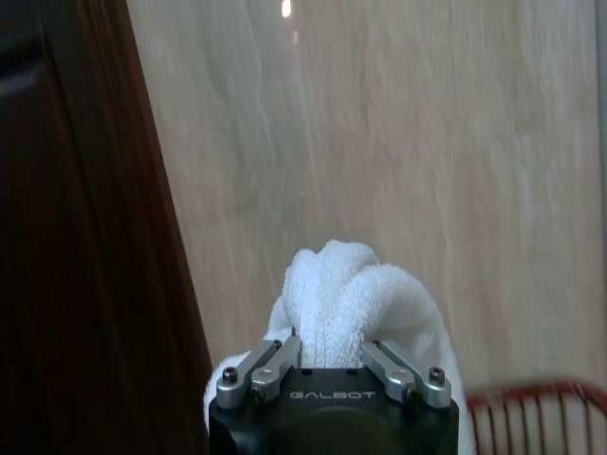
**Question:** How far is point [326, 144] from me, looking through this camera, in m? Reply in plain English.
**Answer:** It's roughly 0.362 m from the lens.

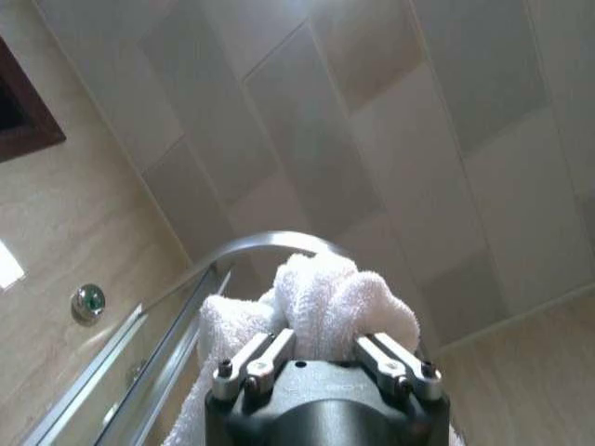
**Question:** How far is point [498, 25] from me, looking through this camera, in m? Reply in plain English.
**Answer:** It's roughly 0.951 m from the lens.

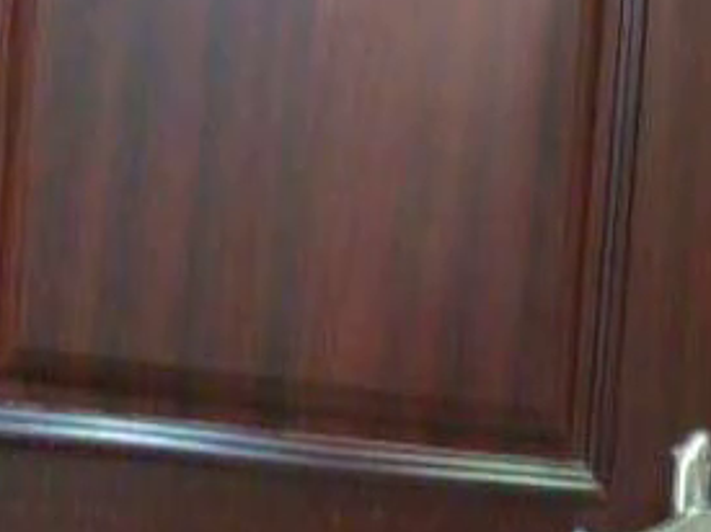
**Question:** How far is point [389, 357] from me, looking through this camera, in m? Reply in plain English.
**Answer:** It's roughly 0.576 m from the lens.

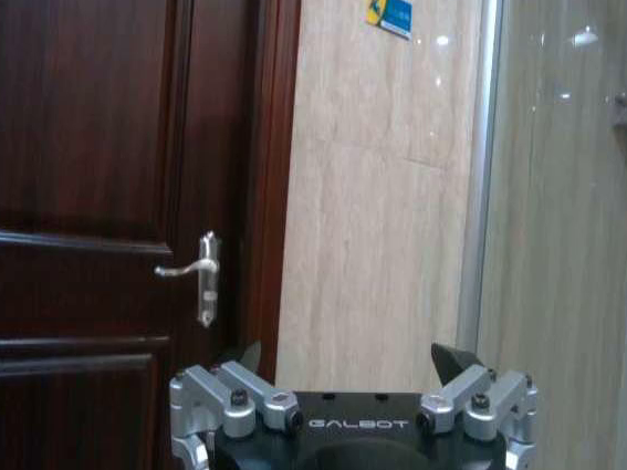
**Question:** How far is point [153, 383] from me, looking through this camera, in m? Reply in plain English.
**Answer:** It's roughly 0.706 m from the lens.

